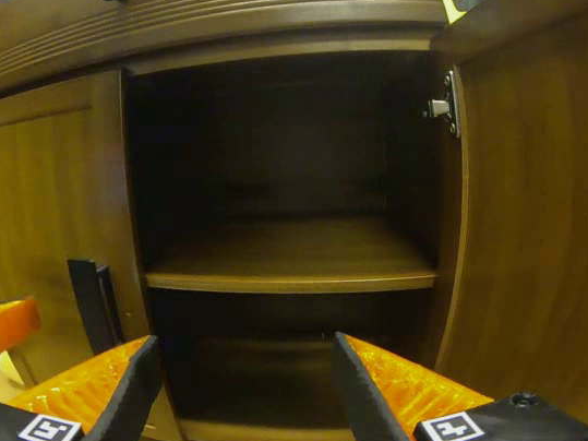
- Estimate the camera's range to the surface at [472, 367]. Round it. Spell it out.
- Twenty-two centimetres.
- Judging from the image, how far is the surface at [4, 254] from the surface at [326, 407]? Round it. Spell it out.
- Fifty centimetres.
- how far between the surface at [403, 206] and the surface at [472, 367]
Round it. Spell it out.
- Twenty-eight centimetres.
